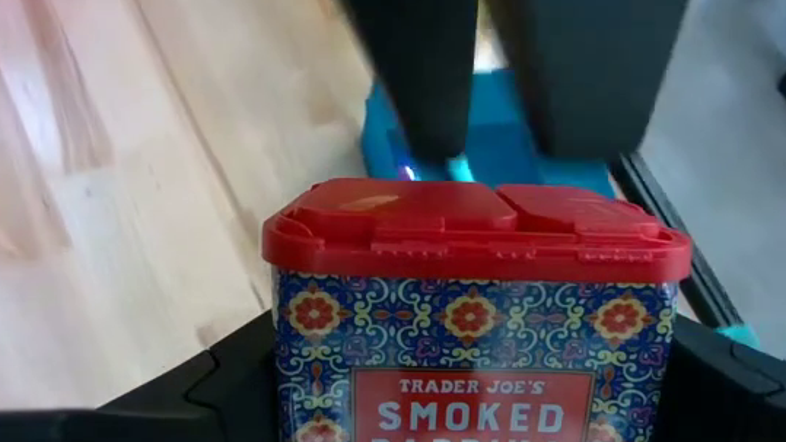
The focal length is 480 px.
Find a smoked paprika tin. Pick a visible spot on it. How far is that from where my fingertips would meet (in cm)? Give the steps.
Where the fingertips would meet: pixel (465, 312), depth ≈ 10.9 cm
Smoked paprika tin: pixel (474, 358), depth ≈ 6.9 cm
Forward = object depth - fingertip depth = 6.9 - 10.9 = -4.0 cm
Right of the fingertips ≈ -0.3 cm
Down from the fingertips ≈ 0.0 cm
Total distance = √(forward² + right² + down²) = √((-4.0)² + (-0.3)² + 0.0²) = 4.0 cm
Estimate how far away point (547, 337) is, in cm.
6.9
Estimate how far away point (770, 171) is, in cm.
203.2
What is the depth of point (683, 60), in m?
2.080
